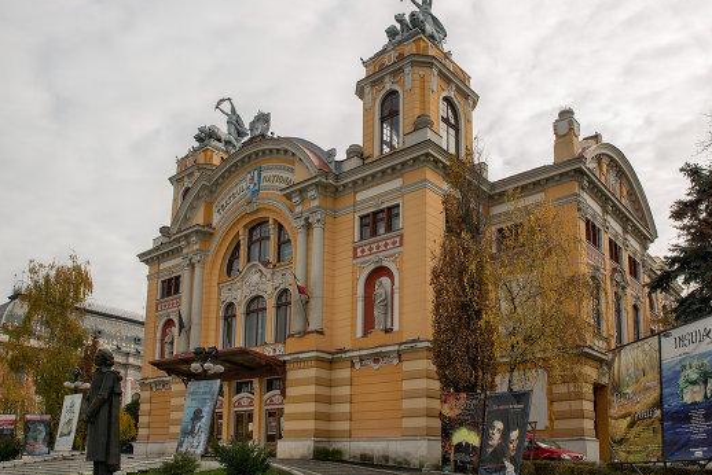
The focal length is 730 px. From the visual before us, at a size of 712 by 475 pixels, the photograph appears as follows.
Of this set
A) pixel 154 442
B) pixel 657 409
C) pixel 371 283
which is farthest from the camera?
pixel 154 442

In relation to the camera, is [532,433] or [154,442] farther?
[154,442]

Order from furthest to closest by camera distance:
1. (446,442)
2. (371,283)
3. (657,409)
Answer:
(371,283)
(446,442)
(657,409)

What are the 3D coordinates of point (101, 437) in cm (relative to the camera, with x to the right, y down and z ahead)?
(-450, 353, 1286)

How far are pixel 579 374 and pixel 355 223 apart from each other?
11.7 metres

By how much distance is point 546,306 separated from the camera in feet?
77.6

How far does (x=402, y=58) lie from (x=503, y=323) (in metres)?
14.4

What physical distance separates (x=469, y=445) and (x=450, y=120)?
55.8 feet

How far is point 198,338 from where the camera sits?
123 ft

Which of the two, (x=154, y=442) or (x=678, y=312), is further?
(x=154, y=442)

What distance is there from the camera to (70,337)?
142 feet

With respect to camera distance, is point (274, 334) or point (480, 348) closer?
point (480, 348)

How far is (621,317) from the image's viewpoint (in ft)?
110

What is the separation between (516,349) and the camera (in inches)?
935

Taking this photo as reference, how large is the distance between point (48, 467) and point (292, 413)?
9427 millimetres

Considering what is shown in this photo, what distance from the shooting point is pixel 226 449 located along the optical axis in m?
20.0

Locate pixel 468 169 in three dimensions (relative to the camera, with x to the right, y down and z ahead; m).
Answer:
(4.06, -2.47, 26.29)

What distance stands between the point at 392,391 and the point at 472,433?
7.12 meters

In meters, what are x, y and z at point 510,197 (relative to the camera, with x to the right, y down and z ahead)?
(5.64, -1.48, 26.47)

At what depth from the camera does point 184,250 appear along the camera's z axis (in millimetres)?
40162

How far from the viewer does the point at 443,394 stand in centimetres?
2352

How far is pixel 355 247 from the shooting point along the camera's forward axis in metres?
31.7

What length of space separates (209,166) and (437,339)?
2531cm
